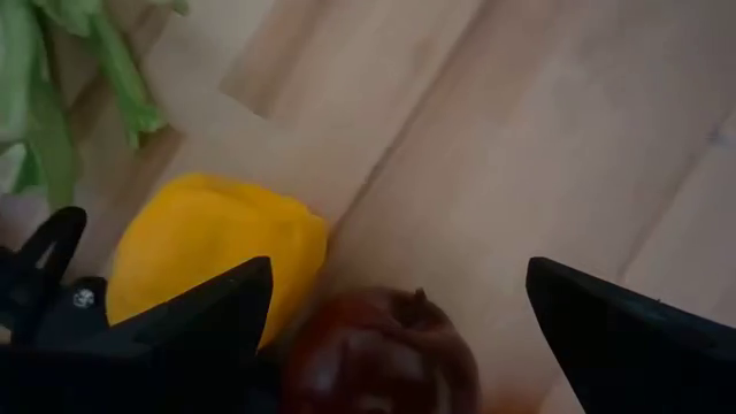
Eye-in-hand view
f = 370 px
1. If the robot collected items in top-down order as shown in the photo, which of the yellow pepper at (207,247) or the dark red apple at (380,351) would be collected later?
the dark red apple
2. Rotate the picture so its right edge becomes the top. Is the yellow pepper at (207,247) now above or below the dark red apple at (380,351)?
below
3. With 12 o'clock as straight ahead, which is closer to the direction of the yellow pepper at (207,247) for a viewer at the camera looking where it looks: 3 o'clock or 9 o'clock?
9 o'clock
4. With scissors working up from the picture's bottom, which of the dark red apple at (380,351) or the yellow pepper at (207,247) do they reach first?
the dark red apple
